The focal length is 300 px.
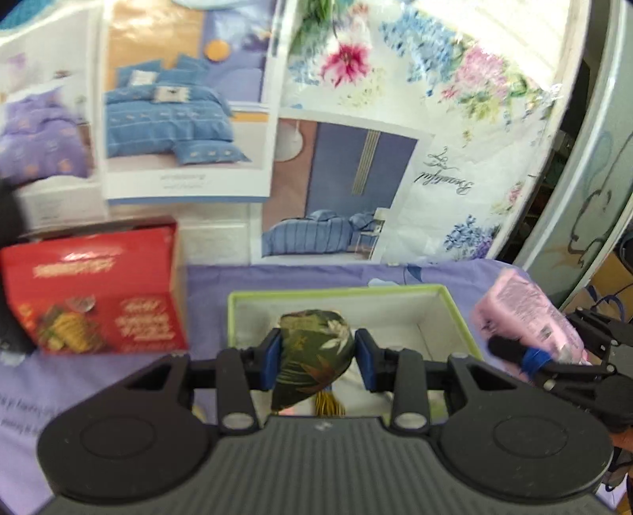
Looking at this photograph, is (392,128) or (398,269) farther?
(398,269)

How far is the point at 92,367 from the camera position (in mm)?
266

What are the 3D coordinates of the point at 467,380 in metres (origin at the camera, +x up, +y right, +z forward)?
(-0.035, 0.042, 0.076)

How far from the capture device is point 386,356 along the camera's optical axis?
0.346 ft

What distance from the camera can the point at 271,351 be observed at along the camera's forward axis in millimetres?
112

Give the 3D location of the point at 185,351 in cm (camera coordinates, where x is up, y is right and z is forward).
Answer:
(-11.0, -17.5, 32.7)

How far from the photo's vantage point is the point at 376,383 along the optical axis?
9.9 cm

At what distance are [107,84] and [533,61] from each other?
59.7cm

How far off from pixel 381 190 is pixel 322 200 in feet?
0.260

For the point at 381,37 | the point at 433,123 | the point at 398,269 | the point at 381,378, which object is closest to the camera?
the point at 381,378

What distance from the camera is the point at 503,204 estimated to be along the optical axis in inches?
19.06

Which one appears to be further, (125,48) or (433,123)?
(433,123)

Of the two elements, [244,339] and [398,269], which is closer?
[244,339]

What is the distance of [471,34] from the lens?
26.7 centimetres

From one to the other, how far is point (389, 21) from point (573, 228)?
2.737 feet

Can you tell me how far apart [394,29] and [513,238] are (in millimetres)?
540

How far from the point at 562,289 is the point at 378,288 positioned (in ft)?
3.746

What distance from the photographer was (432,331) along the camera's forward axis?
1.301 ft

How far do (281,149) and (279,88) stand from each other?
7.3cm

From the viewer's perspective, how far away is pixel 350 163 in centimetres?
33.8

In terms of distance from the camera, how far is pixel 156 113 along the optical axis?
243mm

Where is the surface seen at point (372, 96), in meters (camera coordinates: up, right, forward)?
(0.196, 0.054, 0.305)

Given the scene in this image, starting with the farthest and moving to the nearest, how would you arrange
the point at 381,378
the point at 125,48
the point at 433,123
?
the point at 433,123 > the point at 125,48 > the point at 381,378
